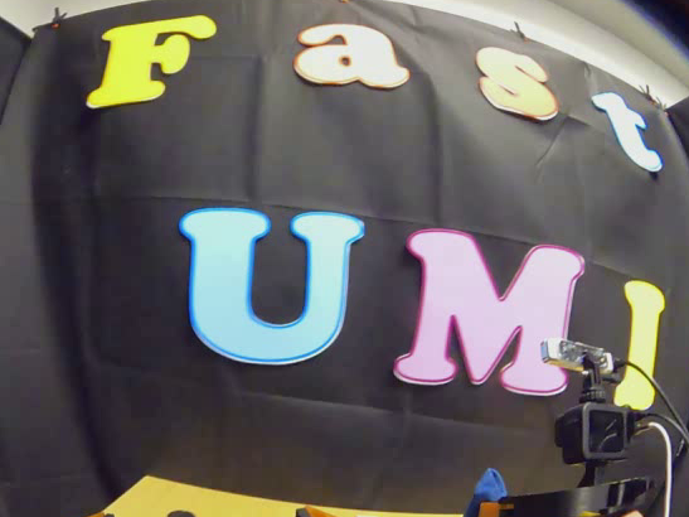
[request] Checking: how far is the surface at 372,264 from the surface at 339,346?
[reply] 18.1 cm.
[request] Estimate the distance between the camera and the surface at 170,264.
[reply] 71.7 cm.
[request] From where this photo was taken, how far away is the surface at 339,346?
[reply] 73.1 cm.
[request] Work out how far the surface at 166,352 is from the surface at 170,264.
[reply] 19.9 cm.
[request] How far away from the viewer does the surface at 534,265 sit?
[reply] 74.9 cm.
[request] Depth to the surface at 355,235, please.
[reply] 74.9 cm.
[request] Need depth of the surface at 372,264 from the camera.
[reply] 74.8 cm.
[request] Checking: how far is the surface at 166,352 from my camera right now?
[reply] 70.1 cm.
